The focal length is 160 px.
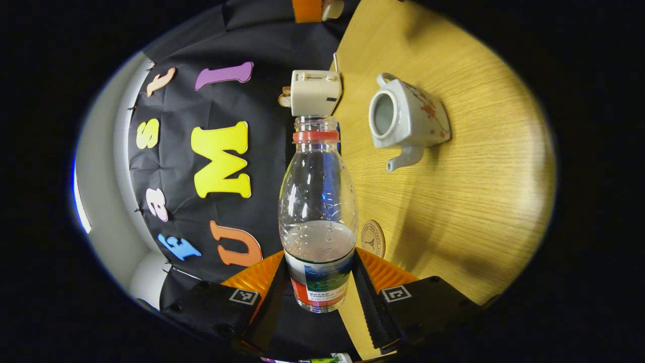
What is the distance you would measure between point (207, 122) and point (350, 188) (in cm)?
72.0

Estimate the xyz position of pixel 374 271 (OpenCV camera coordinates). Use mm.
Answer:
(37, 70, 92)

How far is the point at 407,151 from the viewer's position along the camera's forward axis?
0.121 metres

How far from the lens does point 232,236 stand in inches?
24.23

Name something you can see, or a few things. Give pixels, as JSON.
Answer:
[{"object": "water bottle", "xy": [318, 212]}, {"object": "wooden table", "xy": [468, 212]}]

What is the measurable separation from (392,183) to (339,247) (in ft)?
0.526

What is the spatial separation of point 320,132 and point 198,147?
2.292 ft

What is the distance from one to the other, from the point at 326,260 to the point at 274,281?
3.9 centimetres

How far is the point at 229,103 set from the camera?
0.505 m

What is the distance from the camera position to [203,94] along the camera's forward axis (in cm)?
46.1

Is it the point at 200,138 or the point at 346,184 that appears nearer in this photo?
the point at 346,184

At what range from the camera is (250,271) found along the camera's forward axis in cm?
9.1

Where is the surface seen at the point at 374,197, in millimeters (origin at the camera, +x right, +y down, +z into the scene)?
(93, 28, 269)

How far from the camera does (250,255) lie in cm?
63.6

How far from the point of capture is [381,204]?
0.247 metres

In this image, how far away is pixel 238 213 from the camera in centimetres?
59.8

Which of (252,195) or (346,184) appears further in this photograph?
(252,195)

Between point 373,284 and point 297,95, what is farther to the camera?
point 297,95
